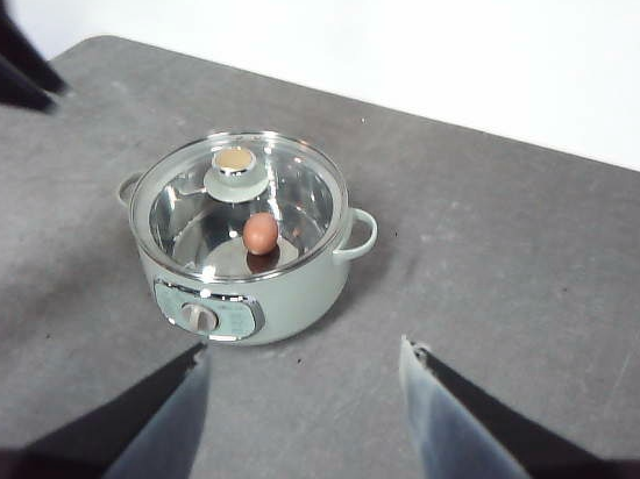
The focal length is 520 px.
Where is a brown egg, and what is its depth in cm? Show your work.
Location: (261, 227)
Edge pixels: (260, 213), (260, 255)
Apparent size = 255 - 213 = 42 px
Actual size ≈ 5.0 cm
Depth = focal length * actual size / apparent size = 520 * 5.0 / 42 = 61.9 cm
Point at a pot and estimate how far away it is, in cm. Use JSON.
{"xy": [229, 295], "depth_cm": 51.3}
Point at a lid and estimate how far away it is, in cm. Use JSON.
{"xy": [193, 204], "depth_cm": 64.1}
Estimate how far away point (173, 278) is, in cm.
51.9
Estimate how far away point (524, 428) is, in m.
0.089
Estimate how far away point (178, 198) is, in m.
0.626
